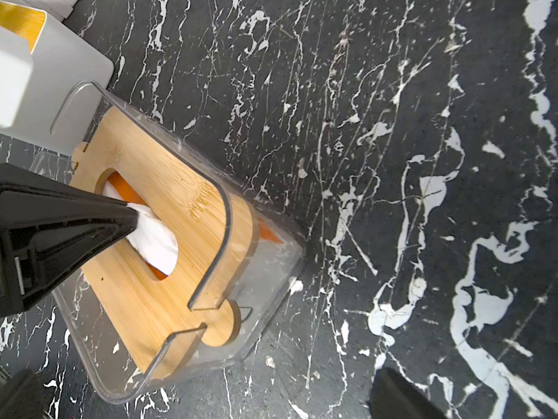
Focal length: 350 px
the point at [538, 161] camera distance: 8.4 inches
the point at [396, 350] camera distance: 8.7 inches
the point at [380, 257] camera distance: 9.2 inches
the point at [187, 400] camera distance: 10.6 inches
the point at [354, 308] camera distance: 9.2 inches
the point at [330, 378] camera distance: 9.2 inches
